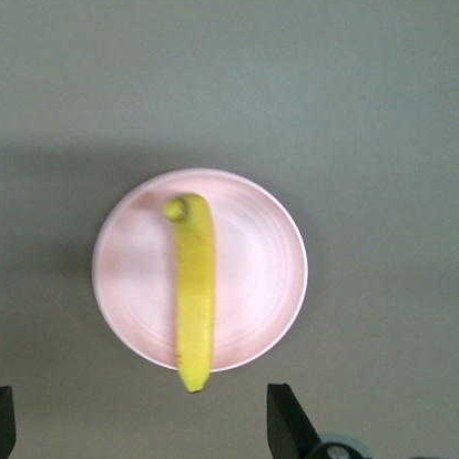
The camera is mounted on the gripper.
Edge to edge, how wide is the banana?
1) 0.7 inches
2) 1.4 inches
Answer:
2)
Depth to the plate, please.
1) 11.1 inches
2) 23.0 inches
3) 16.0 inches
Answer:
3)
